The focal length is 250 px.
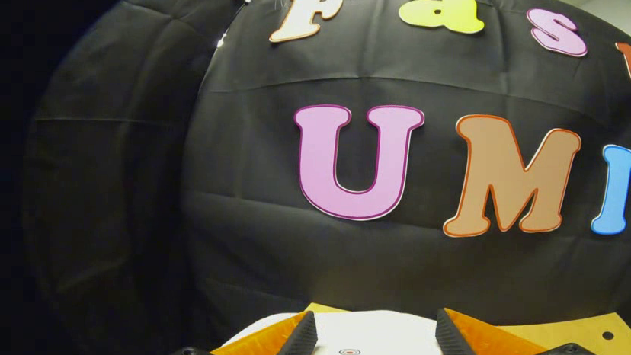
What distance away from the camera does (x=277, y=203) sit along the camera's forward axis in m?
0.628

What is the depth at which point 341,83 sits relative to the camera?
1.785 feet

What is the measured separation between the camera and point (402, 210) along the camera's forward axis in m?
0.500

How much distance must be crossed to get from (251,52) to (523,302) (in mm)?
1176

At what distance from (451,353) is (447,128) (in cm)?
47.5

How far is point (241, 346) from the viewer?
0.086 meters

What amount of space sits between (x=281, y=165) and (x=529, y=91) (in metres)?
0.643

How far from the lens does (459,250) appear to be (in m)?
0.450

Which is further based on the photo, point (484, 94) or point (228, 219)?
point (228, 219)

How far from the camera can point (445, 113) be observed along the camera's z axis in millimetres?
440

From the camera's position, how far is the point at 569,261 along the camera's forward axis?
31.1cm

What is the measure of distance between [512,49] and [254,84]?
0.712 m

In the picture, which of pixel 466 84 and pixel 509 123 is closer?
pixel 509 123

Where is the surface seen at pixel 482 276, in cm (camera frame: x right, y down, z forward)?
(38.9, 27.1, 42.9)

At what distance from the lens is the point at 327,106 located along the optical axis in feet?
1.831

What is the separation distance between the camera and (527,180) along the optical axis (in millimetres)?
362

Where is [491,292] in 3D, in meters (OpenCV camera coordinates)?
(0.428, 0.328, 0.418)

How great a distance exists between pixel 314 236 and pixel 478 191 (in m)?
0.410

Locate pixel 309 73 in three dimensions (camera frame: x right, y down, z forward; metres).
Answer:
(-0.033, -0.310, 0.585)

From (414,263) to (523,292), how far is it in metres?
0.332
